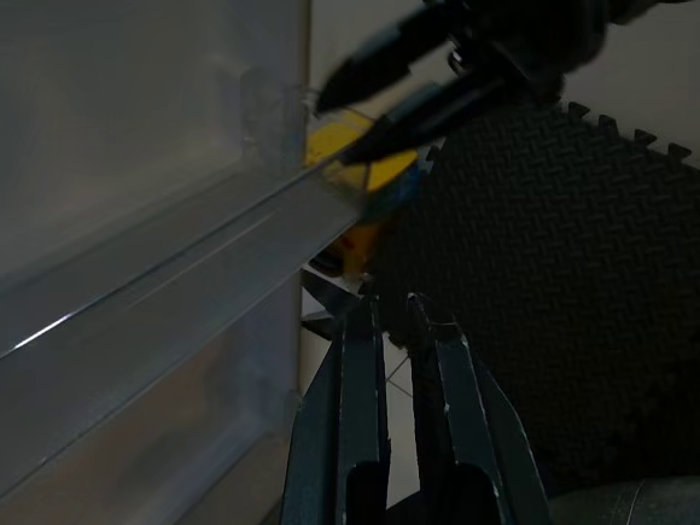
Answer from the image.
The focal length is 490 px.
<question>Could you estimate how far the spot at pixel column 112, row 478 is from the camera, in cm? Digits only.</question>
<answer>41.6</answer>
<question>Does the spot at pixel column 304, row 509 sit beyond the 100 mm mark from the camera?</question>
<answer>no</answer>
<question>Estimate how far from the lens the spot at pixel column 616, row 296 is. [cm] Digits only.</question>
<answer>80.2</answer>
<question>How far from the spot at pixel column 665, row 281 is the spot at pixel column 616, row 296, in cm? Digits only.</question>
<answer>7.6</answer>
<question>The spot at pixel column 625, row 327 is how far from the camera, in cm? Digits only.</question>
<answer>79.7</answer>
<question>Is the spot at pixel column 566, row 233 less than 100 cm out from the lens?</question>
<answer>yes</answer>
